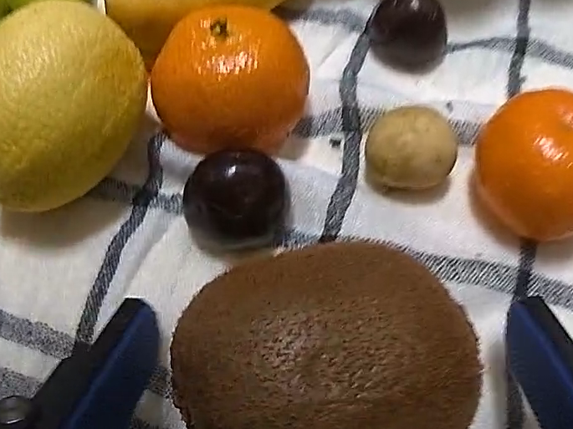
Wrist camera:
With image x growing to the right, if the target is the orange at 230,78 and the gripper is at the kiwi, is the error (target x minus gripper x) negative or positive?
negative
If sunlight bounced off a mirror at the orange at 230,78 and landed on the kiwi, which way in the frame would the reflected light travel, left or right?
right
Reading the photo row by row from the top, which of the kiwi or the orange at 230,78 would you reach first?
the orange
